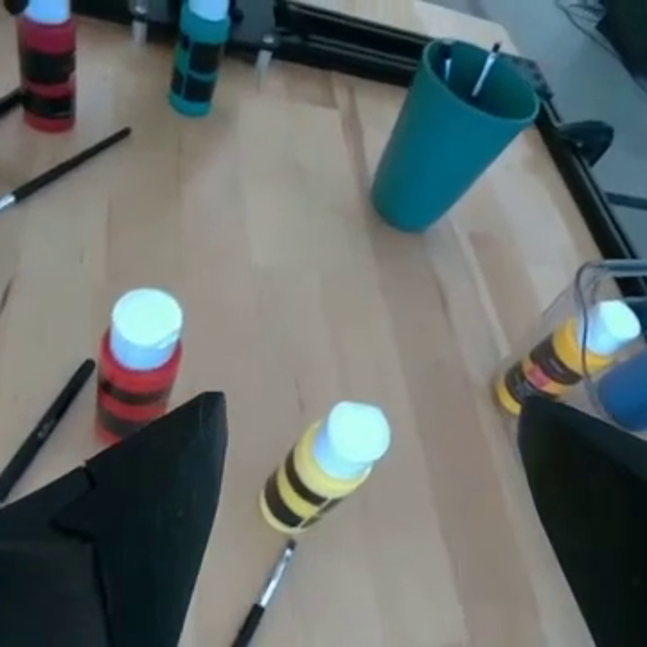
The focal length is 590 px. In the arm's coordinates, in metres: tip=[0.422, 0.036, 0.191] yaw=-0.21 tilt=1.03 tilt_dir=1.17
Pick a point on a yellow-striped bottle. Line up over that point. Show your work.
Yellow-striped bottle: pixel (326, 469)
Going straight down, the gripper lands at: (208, 614)
Gap right in the picture ≈ 0.031 m
Gap up in the picture ≈ 0.045 m
Picture right, in the arm's axes = (cos(yaw), sin(yaw)) = (cos(-0.21), sin(-0.21)) = (0.978, -0.208)
Picture up, in the arm's axes = (-sin(yaw), cos(yaw)) = (0.208, 0.978)
Move = gap right × picture right + gap up × picture up = 0.031 × (0.978, -0.208) + 0.045 × (0.208, 0.978) = (0.040, 0.038) m
Goal = tip + move = (0.422, 0.036) + (0.040, 0.038) = (0.462, 0.074) m
Length of the move = √(0.040² + 0.038²) = 0.055 m
Already lined up (within 0.02 m)? 0.055 ≥ 0.02, so no
